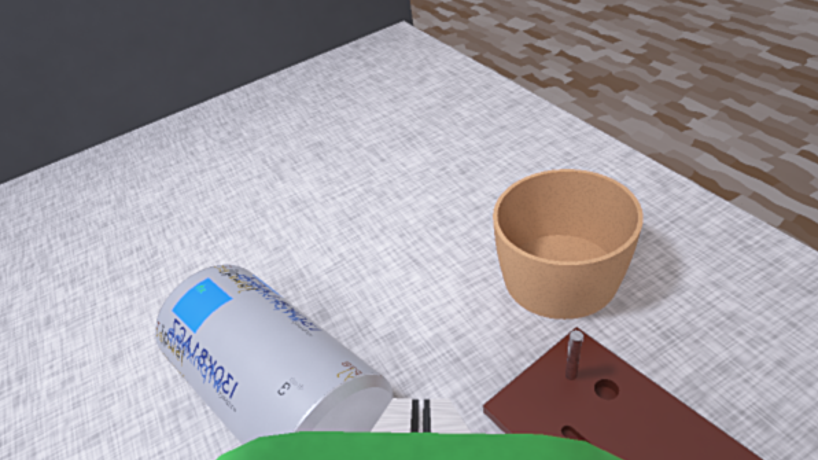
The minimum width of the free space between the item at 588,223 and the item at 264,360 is 0.09 m.
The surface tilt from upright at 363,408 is 0 degrees.
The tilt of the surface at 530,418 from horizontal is 0 degrees.
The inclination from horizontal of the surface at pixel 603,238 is 81 degrees.
